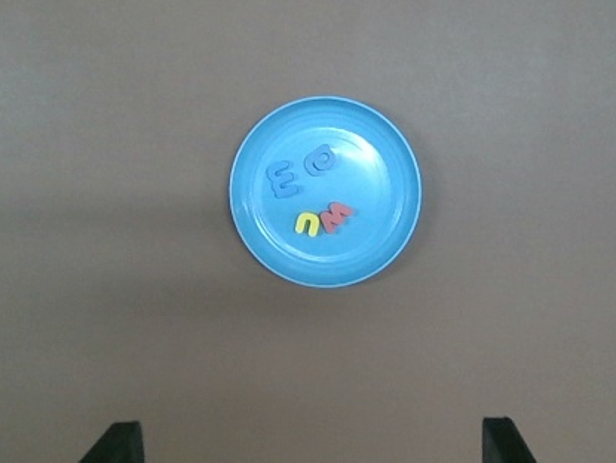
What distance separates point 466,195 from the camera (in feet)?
1.964

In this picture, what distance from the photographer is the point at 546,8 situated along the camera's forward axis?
56.2cm

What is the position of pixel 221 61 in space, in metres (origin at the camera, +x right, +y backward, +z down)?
(-0.089, -0.603, -0.178)

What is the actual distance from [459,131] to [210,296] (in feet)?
1.058

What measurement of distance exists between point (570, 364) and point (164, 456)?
47.1 cm

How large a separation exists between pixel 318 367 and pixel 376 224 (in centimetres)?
17.3

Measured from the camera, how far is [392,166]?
59.0cm

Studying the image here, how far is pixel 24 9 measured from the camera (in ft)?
2.013

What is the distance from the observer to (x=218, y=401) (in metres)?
0.660

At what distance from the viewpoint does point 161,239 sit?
638 millimetres

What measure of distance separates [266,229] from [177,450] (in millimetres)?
280

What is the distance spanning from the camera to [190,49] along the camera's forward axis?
60.4 centimetres

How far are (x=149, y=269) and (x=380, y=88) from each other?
318 mm

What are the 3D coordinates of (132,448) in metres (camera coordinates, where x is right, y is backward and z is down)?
(-0.043, -0.148, 0.054)

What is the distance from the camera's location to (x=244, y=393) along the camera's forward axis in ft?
2.152

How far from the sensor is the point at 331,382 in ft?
2.114

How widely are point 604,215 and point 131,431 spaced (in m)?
0.571

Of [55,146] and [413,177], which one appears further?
[55,146]

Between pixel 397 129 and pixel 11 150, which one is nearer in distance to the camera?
pixel 397 129

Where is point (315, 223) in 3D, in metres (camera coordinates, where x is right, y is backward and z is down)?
(0.009, -0.611, -0.009)
